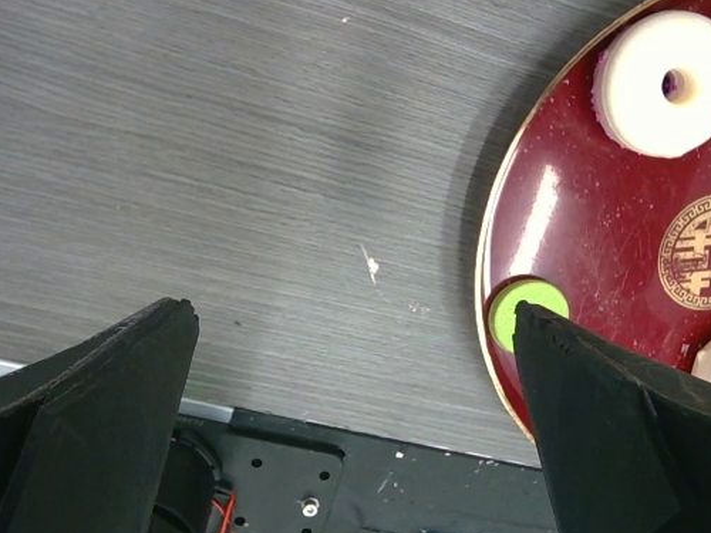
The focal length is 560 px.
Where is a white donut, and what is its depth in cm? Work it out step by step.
Pixel: (683, 46)
Opposite edges: (666, 12), (666, 157)
Size in pixels = 157 - 12 = 145 px
True size: about 6.8 cm
Distance from the camera = focal length * true size / size in pixels = 560 * 6.8 / 145 = 26.3 cm
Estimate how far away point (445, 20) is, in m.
0.277
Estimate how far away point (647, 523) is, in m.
0.082
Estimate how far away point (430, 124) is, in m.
0.289
